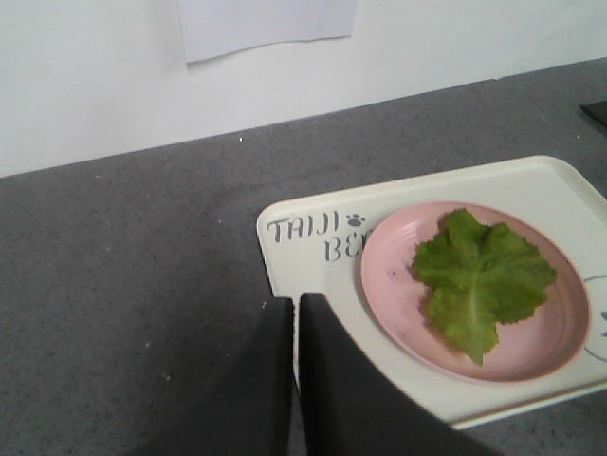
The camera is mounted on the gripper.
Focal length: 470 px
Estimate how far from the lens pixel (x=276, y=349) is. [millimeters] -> 87 millimeters
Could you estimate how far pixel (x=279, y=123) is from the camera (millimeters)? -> 646 millimeters
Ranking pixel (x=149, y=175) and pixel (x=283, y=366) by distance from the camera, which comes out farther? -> pixel (x=149, y=175)
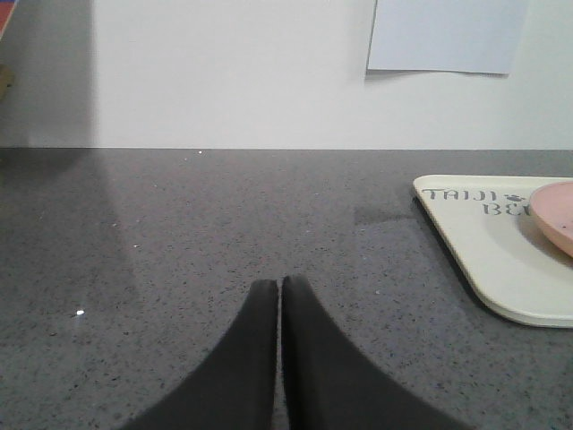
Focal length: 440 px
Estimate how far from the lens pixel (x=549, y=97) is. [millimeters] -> 658 millimeters
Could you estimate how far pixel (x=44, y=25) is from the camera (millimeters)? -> 617 millimeters
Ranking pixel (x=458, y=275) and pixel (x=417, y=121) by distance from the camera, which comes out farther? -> pixel (x=417, y=121)
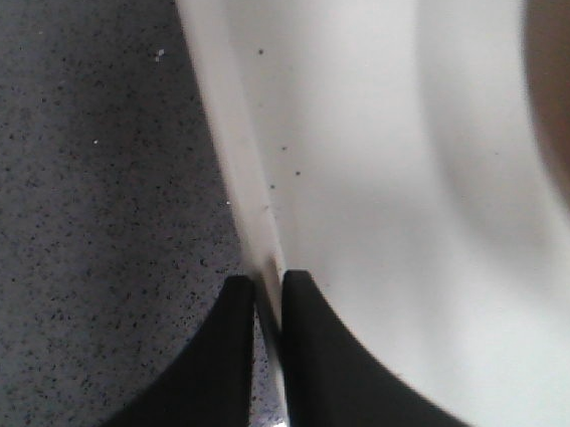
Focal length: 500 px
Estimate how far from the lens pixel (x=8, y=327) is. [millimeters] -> 260 millimeters
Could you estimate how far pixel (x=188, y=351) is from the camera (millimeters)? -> 82 millimeters
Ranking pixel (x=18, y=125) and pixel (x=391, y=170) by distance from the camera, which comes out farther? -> pixel (x=18, y=125)
